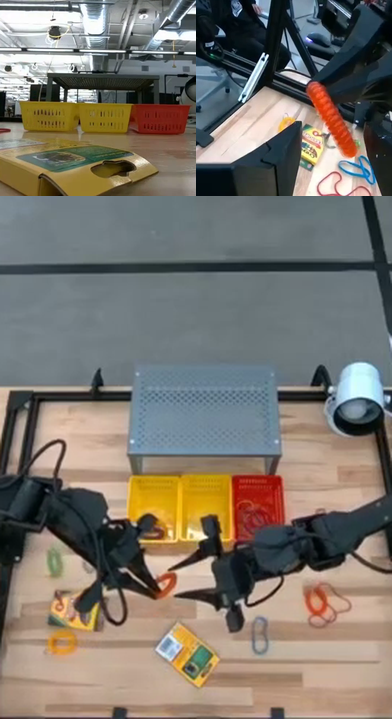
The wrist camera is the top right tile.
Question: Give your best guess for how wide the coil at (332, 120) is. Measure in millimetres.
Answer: Approximately 11 millimetres.

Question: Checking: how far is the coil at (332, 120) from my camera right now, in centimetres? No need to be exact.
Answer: Roughly 10 centimetres from the viewpoint.

